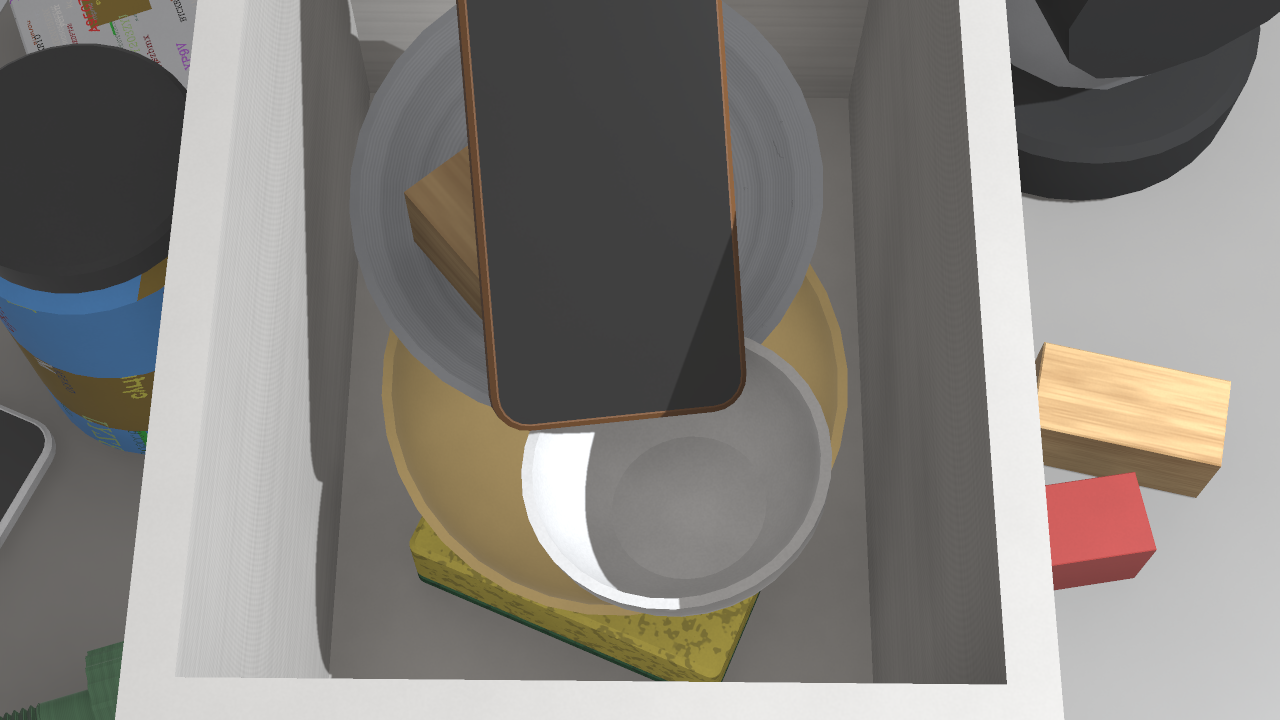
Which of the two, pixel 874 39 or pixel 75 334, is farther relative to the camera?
pixel 874 39

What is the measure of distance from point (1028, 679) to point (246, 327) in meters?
0.210

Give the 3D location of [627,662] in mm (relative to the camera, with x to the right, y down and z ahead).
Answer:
(-4, 97, 633)

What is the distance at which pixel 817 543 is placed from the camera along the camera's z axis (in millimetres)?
659

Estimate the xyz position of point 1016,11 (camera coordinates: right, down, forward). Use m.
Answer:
(0.129, -0.120, 0.676)

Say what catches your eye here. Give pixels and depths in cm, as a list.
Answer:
- bowl (685,496): 55.8 cm
- block (1130,419): 64.8 cm

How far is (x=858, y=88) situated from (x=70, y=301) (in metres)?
0.287

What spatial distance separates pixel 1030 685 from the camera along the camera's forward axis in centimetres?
41.9

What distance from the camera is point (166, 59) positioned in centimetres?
70.3

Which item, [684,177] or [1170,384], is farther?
[1170,384]

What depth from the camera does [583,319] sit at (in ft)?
1.740

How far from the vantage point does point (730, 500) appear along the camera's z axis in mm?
555

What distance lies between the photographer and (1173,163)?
2.311 ft

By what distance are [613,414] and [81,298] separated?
0.158 meters

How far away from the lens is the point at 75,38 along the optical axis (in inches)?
27.79

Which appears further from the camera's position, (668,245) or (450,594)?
(450,594)

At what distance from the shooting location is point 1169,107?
69.2 centimetres

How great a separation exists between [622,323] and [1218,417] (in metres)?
0.229
